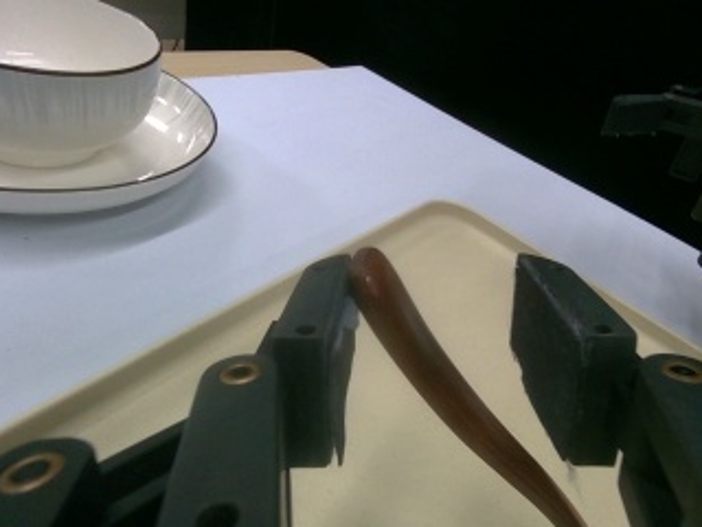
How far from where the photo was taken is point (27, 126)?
0.211 metres

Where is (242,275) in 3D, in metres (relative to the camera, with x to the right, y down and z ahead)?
(-0.055, 0.006, 0.247)

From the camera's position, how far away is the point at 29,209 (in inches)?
8.44

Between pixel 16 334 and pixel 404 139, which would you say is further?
pixel 404 139

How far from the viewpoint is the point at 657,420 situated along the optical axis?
59 millimetres

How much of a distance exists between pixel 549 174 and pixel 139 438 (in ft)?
1.497

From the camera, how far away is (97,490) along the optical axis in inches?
2.30

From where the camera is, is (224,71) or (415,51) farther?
(415,51)

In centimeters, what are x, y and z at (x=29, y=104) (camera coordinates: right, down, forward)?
(-13.0, -6.5, 20.3)

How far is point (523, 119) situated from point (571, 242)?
0.865 metres

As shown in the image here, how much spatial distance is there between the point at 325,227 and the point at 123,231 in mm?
112

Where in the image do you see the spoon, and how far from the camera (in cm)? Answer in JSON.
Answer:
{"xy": [422, 356], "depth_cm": 8.8}

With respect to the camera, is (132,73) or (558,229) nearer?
(132,73)

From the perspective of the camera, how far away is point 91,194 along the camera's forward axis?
0.218 metres

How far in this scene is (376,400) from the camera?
0.669 feet

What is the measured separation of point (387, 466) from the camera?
0.181 meters

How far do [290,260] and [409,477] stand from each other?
13.2cm

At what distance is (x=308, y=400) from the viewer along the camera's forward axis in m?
0.073
